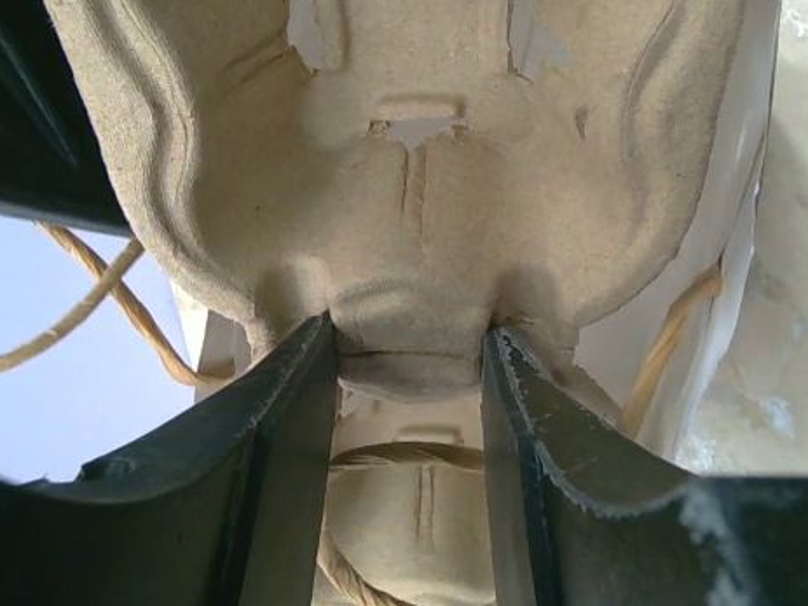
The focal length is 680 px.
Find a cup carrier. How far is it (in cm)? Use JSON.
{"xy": [402, 60], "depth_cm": 14.7}
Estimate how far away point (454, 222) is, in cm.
14.1
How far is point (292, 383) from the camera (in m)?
0.104
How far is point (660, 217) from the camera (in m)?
0.120
